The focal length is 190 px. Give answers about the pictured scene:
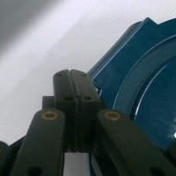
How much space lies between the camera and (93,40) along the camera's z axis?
0.580 feet

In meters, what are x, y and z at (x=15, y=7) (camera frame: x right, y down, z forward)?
(-0.065, -0.073, 0.165)

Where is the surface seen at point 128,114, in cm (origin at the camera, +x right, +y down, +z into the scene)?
(2.1, 1.4, 10.8)

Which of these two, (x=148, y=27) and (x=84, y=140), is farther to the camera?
(x=148, y=27)

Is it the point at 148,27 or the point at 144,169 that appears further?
the point at 148,27

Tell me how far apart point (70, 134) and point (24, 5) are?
135 millimetres

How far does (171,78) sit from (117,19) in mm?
97

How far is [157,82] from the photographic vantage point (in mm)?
110

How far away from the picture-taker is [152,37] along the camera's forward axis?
0.362 feet

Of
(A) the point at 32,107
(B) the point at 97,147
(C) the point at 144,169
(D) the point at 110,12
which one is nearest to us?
(C) the point at 144,169

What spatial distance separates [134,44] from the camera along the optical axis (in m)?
0.11

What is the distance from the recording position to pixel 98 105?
0.09 meters

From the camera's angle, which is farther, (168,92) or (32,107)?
(32,107)

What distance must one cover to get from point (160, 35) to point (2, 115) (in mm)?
123

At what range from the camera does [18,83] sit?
0.501 ft

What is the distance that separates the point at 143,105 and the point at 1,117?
10.6cm

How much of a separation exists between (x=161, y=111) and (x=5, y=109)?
0.11 metres

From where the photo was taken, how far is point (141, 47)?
0.11 meters

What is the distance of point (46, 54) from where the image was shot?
0.537ft

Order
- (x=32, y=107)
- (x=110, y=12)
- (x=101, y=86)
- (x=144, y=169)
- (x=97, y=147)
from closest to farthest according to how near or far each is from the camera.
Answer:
1. (x=144, y=169)
2. (x=97, y=147)
3. (x=101, y=86)
4. (x=32, y=107)
5. (x=110, y=12)

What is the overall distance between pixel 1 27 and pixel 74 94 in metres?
0.11

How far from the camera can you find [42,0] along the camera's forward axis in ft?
0.57

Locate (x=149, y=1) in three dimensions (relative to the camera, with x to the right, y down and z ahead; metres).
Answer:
(0.059, -0.084, 0.199)
